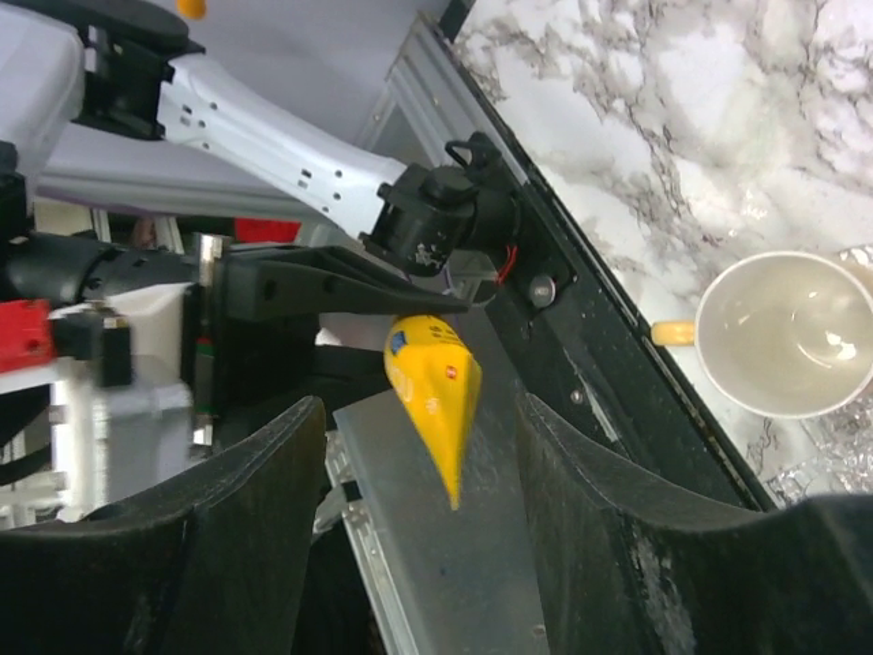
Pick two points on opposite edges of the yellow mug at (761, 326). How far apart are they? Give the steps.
Physical span ≈ 7.8 cm
Opposite edges: (761, 254), (761, 414)
Span in pixels = 414 − 254 = 160 px
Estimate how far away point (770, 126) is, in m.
0.344
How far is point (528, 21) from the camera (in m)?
0.499
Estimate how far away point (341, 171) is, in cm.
42.0
